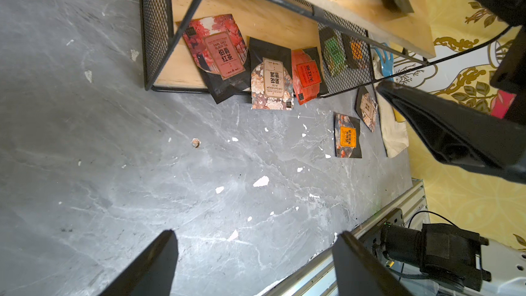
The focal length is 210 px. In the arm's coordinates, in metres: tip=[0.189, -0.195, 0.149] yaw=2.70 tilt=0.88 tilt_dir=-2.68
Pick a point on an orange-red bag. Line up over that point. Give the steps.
Orange-red bag: at (306, 75)
Spot straight below the gripper: (168, 201)
Offset right in the image ≈ 0.194 m
Offset up in the image ≈ 0.167 m
Image right, in the arm's axes = (cos(yaw), sin(yaw)) = (cos(2.70), sin(2.70)) = (-0.904, 0.427)
Image up, in the arm's axes = (-sin(yaw), cos(yaw)) = (-0.427, -0.904)
Move = offset right × image right + offset up × image up = 0.194 × (-0.904, 0.427) + 0.167 × (-0.427, -0.904) = (-0.247, -0.068) m
Goal = tip + move = (0.189, -0.195) + (-0.247, -0.068) = (-0.058, -0.263) m
Distance to move = √((-0.247)² + (-0.068)²) = 0.256 m
Lined up already (within 0.02 m)? 0.256 ≥ 0.02, so no
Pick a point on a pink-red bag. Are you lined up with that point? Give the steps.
Pink-red bag: at (216, 50)
Spot straight below the gripper: (168, 201)
Offset right in the image ≈ 0.036 m
Offset up in the image ≈ 0.158 m
Image right, in the arm's axes = (cos(yaw), sin(yaw)) = (cos(2.70), sin(2.70)) = (-0.904, 0.427)
Image up, in the arm's axes = (-sin(yaw), cos(yaw)) = (-0.427, -0.904)
Move = offset right × image right + offset up × image up = 0.036 × (-0.904, 0.427) + 0.158 × (-0.427, -0.904) = (-0.100, -0.127) m
Goal = tip + move = (0.189, -0.195) + (-0.100, -0.127) = (0.089, -0.322) m
Distance to move = √((-0.100)² + (-0.127)²) = 0.162 m
Lined up (within 0.02 m)? 0.162 ≥ 0.02, so no
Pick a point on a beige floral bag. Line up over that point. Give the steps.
Beige floral bag: at (271, 82)
Spot straight below the gripper: (168, 201)
Offset right in the image ≈ 0.120 m
Offset up in the image ≈ 0.140 m
Image right, in the arm's axes = (cos(yaw), sin(yaw)) = (cos(2.70), sin(2.70)) = (-0.904, 0.427)
Image up, in the arm's axes = (-sin(yaw), cos(yaw)) = (-0.427, -0.904)
Move = offset right × image right + offset up × image up = 0.120 × (-0.904, 0.427) + 0.140 × (-0.427, -0.904) = (-0.168, -0.075) m
Goal = tip + move = (0.189, -0.195) + (-0.168, -0.075) = (0.021, -0.270) m
Distance to move = √((-0.168)² + (-0.075)²) = 0.184 m
Lined up already (within 0.02 m)? 0.184 ≥ 0.02, so no
